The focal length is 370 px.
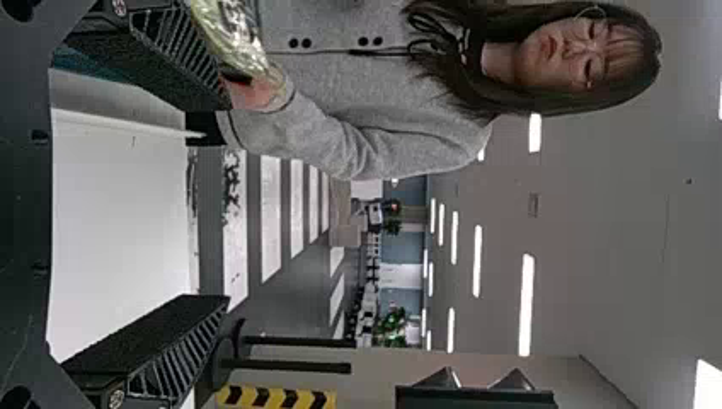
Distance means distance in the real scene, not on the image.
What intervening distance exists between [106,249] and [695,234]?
250.6 cm

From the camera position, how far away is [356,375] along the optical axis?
8.775 feet

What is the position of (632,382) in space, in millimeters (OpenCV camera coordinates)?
(1746, 1158, 2353)

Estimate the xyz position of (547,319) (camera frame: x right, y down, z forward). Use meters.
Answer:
(1.840, 1.155, 3.627)

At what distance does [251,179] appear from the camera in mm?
2982

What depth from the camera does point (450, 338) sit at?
8715 millimetres

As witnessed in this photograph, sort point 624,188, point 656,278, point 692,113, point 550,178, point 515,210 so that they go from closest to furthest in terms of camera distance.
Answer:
point 692,113 < point 656,278 < point 624,188 < point 550,178 < point 515,210

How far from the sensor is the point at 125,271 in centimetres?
52.9

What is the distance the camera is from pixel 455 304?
8.418 m

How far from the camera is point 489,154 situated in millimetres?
5900

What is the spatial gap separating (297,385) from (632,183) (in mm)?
2622

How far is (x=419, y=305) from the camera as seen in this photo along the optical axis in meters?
13.958

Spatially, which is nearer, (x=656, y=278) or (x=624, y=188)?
(x=656, y=278)

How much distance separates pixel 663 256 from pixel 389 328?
9278mm

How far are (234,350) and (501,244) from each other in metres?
3.843

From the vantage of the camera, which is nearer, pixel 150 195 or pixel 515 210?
pixel 150 195

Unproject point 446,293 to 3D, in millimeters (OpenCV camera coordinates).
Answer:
(2143, 2283, 9230)

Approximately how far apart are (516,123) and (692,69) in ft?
9.033

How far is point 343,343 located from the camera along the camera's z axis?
279.1 cm

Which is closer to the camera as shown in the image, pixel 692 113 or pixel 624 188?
pixel 692 113

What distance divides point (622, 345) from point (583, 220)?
3.212ft

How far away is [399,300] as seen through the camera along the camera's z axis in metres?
14.039

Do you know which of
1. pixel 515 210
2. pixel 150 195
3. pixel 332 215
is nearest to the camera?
pixel 150 195
